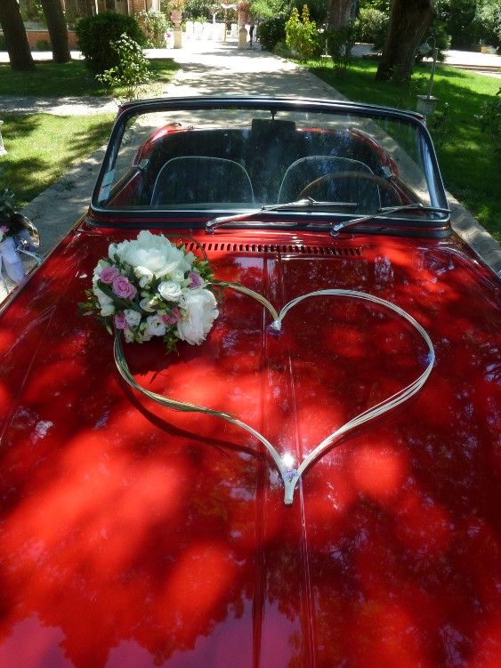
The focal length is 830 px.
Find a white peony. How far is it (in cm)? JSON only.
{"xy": [149, 254], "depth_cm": 201.7}
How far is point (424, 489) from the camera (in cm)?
171.6
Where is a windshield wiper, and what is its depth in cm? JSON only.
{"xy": [273, 208], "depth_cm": 247.4}
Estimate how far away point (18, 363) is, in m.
1.988
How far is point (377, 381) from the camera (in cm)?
193.1
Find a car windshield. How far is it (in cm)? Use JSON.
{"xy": [269, 160], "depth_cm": 283.9}
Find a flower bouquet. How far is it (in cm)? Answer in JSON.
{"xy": [153, 291], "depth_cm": 200.2}
